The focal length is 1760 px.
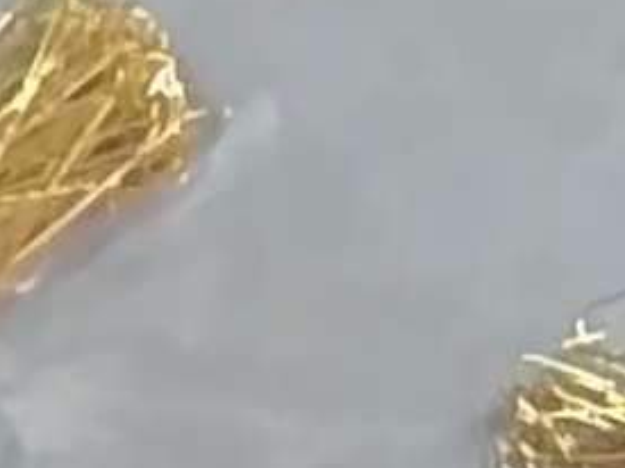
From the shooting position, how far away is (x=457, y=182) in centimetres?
34.7

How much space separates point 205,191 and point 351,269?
0.033 meters

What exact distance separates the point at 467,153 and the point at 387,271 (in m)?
0.029

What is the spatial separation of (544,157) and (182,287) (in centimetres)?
7.6

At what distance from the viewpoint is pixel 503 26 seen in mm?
359

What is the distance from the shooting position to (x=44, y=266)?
341 mm

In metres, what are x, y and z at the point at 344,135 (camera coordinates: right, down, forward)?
(0.006, -0.020, 0.351)

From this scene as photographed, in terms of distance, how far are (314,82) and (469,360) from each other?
66 mm

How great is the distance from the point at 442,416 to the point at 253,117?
0.234ft

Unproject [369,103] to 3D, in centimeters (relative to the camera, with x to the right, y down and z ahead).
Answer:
(1.1, -2.6, 35.4)

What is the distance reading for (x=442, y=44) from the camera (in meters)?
0.359

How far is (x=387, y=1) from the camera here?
363 millimetres

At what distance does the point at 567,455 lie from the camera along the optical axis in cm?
32.1

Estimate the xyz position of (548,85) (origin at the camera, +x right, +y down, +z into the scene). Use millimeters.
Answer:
(47, -30, 353)

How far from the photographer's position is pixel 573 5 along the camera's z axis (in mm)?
359

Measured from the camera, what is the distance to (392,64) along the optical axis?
1.172 ft

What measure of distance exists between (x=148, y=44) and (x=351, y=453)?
0.087 metres

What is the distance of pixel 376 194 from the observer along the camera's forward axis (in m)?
0.347
